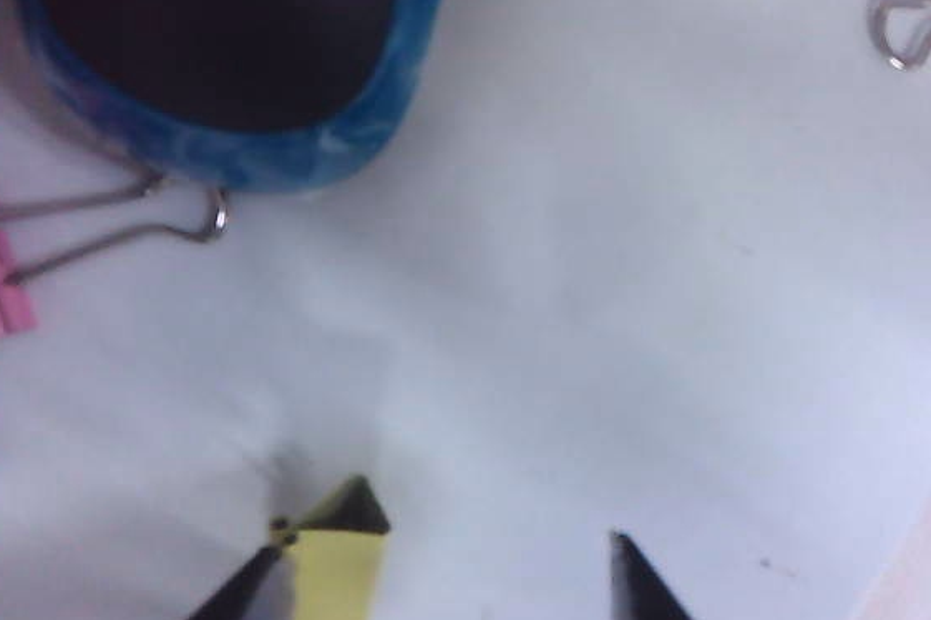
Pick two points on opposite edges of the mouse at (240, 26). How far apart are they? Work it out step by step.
True size ≈ 5.2 cm
Edges: (24, 26), (432, 26)
Size in the image = 432 − 24 = 408 px
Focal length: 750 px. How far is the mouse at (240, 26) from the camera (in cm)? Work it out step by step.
Distance = focal length × true size / size in the image = 750 × 5.2 / 408 = 9.6 cm
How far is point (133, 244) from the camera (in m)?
0.122
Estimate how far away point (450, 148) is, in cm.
13.3
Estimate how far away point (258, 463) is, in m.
0.127
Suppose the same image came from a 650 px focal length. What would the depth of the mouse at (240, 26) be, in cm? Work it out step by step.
Distance = focal length × true size / size in the image = 650 × 5.2 / 408 = 8.3 cm
